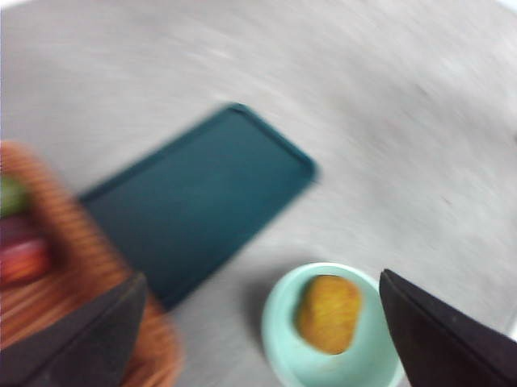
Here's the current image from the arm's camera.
Set the gripper width for the fruit: how wide is it? In centimeters, please. Answer: 5.3 cm
Pick the farther one: the dark teal tray or the fruit. Answer: the dark teal tray
How far from the wicker basket at x=73, y=282 is the dark teal tray at x=202, y=201? In centimeters, please. Answer: 15.0 cm
How far into the scene is the bowl, counting from the camera? In centimeters, please. Answer: 36.4 cm
Need the dark teal tray's length. In centimeters, please. Answer: 24.2 cm
